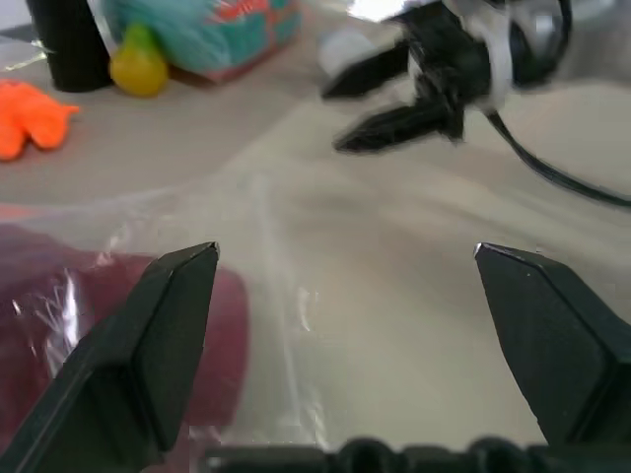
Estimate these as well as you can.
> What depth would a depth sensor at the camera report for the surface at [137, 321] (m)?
The surface at [137, 321] sits about 0.064 meters away.
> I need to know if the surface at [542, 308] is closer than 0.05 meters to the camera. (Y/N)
N.
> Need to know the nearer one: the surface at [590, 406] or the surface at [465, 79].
The closer one is the surface at [590, 406].
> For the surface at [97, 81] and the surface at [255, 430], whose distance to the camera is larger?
I think the surface at [97, 81].
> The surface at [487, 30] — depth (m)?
Maybe 0.243 meters.
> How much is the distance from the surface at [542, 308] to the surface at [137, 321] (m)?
0.074 meters or so.
